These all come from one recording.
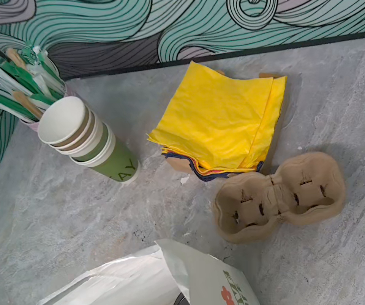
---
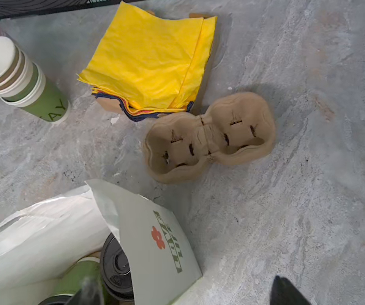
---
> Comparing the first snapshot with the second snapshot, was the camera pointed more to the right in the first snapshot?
no
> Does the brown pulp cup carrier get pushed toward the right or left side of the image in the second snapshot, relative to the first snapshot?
left
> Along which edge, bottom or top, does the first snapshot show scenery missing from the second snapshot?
top
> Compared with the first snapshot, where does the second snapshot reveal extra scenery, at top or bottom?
bottom
